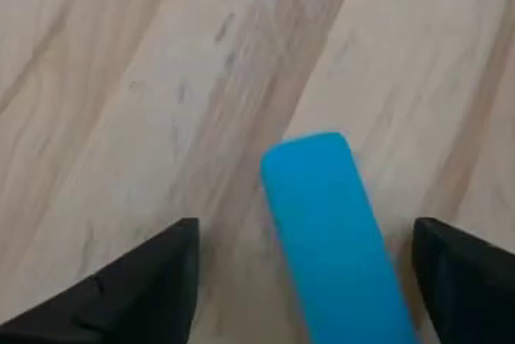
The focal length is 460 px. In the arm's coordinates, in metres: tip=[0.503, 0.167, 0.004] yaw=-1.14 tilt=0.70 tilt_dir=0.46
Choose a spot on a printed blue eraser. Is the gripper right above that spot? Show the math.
Printed blue eraser: at (331, 235)
Spot straight below the gripper: (305, 234)
Error right in the image: about 0.005 m
Error up in the image: about -0.002 m
Image right, in the arm's axes = (cos(yaw), sin(yaw)) = (cos(-1.14), sin(-1.14)) = (0.418, -0.909)
Image up, in the arm's axes = (-sin(yaw), cos(yaw)) = (0.909, 0.418)
Move = error right * image right + error up * image up = 0.005 * (0.418, -0.909) + (-0.002) * (0.909, 0.418) = (0.000, -0.005) m
Target = tip + move = (0.503, 0.167) + (0.000, -0.005) = (0.503, 0.162) m
Length of the move = sqrt(0.000^2 + (-0.005)^2) = 0.005 m
Lined up (within 0.02 m)? 0.005 < 0.02, so yes
